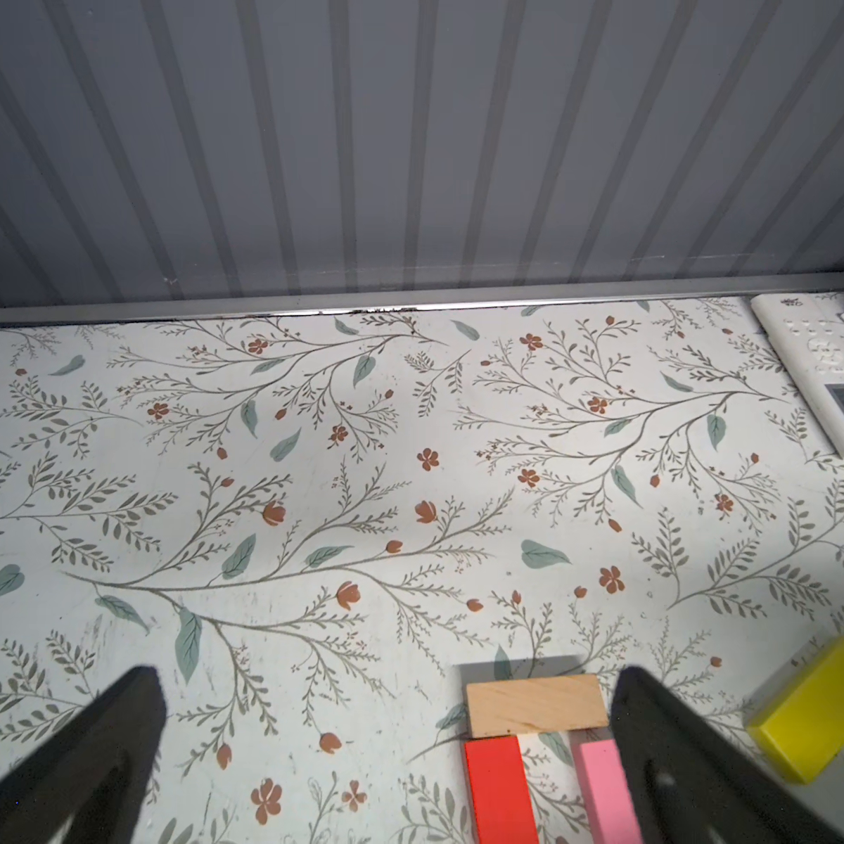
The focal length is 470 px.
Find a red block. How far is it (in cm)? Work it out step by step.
Pixel: (500, 798)
Opposite edges: (471, 796), (528, 789)
Size in pixels = sqrt((528 - 471)^2 + (796 - 789)^2) = 57 px
Real size ≈ 2.9 cm
Depth = focal length * real size / size in pixels = 470 * 2.9 / 57 = 23.9 cm
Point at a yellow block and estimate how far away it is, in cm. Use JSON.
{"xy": [814, 716], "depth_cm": 25.9}
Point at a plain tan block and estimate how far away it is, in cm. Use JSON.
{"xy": [547, 705], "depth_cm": 25.9}
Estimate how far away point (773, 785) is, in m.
0.07
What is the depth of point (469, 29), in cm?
30.9
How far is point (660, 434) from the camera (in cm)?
36.9
